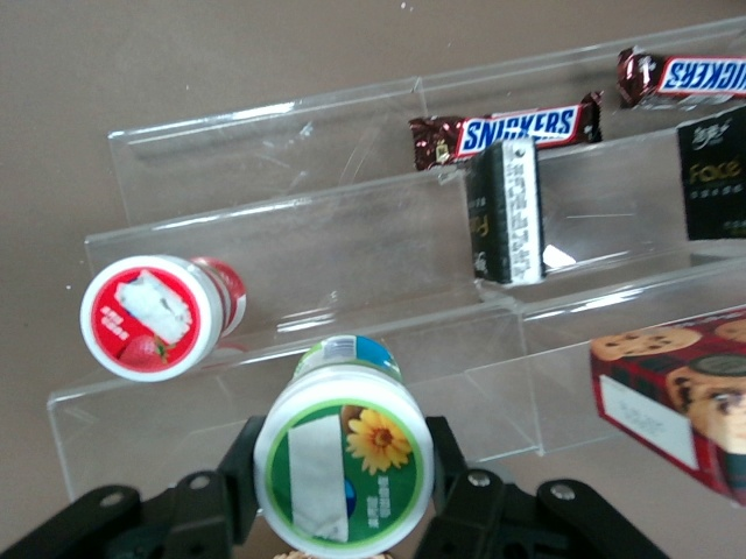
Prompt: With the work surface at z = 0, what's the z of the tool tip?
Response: roughly 21.2 cm

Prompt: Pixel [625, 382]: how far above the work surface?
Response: roughly 18.1 cm

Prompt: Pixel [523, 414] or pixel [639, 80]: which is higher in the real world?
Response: pixel [523, 414]

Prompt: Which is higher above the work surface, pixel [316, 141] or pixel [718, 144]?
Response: pixel [718, 144]

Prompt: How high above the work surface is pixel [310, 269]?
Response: roughly 5.5 cm

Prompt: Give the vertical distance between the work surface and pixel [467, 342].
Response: roughly 14.1 cm

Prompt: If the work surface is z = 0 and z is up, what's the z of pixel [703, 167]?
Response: roughly 11.0 cm

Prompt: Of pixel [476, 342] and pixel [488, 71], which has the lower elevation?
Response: pixel [488, 71]

